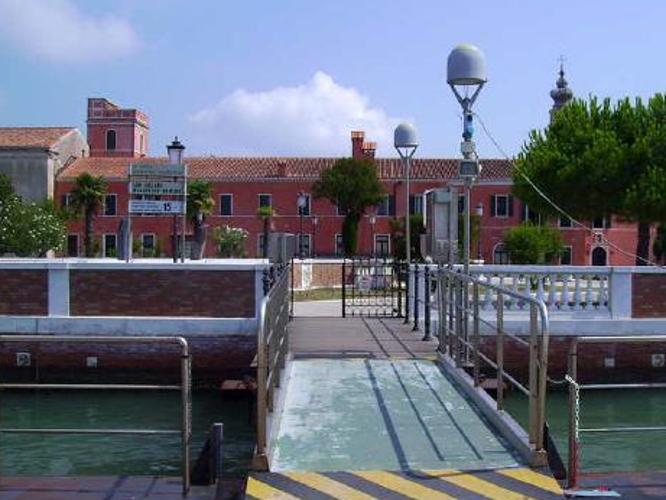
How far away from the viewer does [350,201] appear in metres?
69.6

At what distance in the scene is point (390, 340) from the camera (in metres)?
14.7

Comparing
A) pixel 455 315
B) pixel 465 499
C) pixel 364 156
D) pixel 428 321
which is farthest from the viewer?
pixel 364 156

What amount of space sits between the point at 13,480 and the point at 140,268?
10.2m

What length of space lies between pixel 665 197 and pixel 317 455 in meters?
32.2

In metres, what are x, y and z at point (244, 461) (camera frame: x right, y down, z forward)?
(-1.13, 2.71, 12.08)

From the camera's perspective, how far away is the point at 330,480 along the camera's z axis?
657cm

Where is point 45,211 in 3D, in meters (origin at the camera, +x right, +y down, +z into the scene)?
(-18.08, -2.41, 59.58)

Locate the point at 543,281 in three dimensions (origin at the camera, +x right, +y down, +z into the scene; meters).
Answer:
(3.81, 0.56, 16.79)

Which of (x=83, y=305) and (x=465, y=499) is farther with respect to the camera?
(x=83, y=305)

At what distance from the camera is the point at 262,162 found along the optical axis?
74983 mm

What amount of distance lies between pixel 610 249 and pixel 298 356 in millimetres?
60606

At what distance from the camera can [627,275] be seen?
16.5m

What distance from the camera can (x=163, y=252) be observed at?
228ft

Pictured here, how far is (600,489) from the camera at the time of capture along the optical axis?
688cm

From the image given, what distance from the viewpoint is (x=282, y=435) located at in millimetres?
7873

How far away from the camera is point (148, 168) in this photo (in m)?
20.3

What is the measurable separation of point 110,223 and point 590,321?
199 ft

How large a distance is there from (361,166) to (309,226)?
7399mm

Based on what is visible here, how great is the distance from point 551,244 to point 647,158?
13054 mm

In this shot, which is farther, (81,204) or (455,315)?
(81,204)

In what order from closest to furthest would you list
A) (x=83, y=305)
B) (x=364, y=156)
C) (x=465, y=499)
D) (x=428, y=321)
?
(x=465, y=499) → (x=428, y=321) → (x=83, y=305) → (x=364, y=156)
